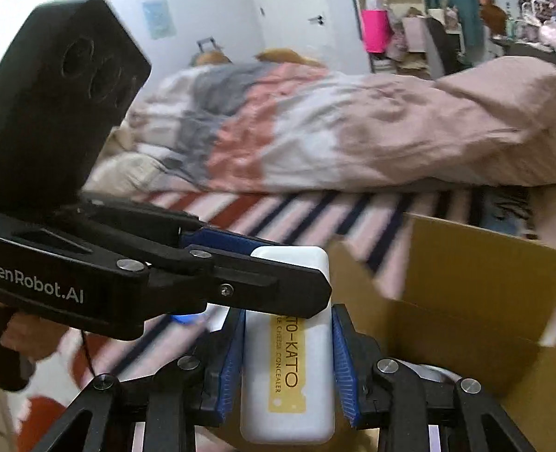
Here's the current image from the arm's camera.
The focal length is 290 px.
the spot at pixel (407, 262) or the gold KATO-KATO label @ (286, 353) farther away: the spot at pixel (407, 262)
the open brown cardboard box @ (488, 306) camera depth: 6.1 inches
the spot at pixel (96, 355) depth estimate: 12.9 inches
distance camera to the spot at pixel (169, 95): 29.6 inches
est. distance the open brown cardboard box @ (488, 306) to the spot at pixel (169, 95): 34.9 inches
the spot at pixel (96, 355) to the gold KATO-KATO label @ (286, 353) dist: 15.3 inches
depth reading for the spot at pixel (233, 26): 101.4 inches
